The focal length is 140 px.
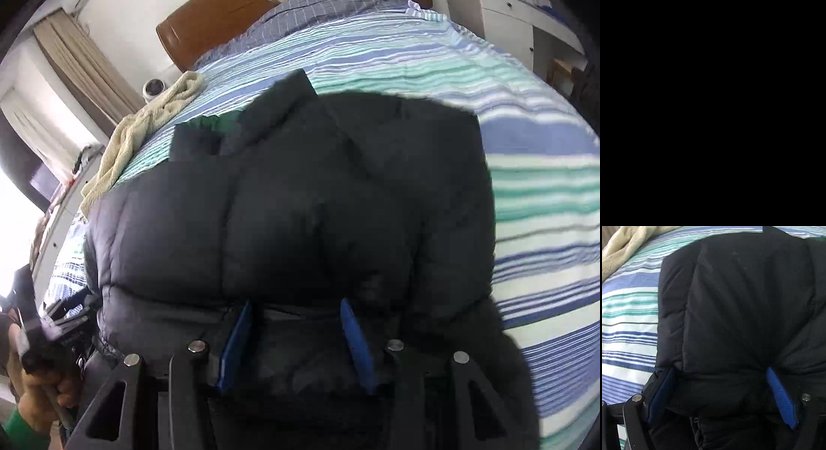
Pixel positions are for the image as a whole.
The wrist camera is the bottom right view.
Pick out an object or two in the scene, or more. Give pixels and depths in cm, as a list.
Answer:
- striped bed (605, 322): 18.2 cm

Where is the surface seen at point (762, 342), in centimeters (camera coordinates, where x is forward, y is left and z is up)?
(11.1, -3.9, -0.4)

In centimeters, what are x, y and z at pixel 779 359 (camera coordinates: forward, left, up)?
(10.9, -5.4, -1.9)

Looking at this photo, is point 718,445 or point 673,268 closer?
point 718,445

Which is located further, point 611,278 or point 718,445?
point 611,278

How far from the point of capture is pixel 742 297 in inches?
4.40

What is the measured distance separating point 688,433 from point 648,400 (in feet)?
0.170

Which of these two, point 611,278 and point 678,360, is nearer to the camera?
point 678,360

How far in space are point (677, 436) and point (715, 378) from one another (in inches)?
2.31

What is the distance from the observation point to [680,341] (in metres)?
0.112

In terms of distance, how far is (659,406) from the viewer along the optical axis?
7.4cm

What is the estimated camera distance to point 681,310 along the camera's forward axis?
0.396 ft

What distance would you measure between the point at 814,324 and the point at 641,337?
0.183 metres

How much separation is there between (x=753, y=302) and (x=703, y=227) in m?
0.456

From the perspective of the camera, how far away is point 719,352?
10.6cm

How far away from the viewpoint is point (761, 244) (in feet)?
0.381

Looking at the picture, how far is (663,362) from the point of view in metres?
0.109

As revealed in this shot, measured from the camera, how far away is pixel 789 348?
0.108 meters
